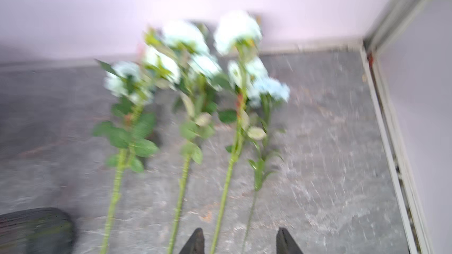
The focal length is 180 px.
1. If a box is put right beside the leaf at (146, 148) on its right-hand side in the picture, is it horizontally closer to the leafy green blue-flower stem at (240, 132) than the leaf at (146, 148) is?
Yes.
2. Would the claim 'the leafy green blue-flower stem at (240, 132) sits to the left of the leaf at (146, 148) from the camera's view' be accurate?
No.
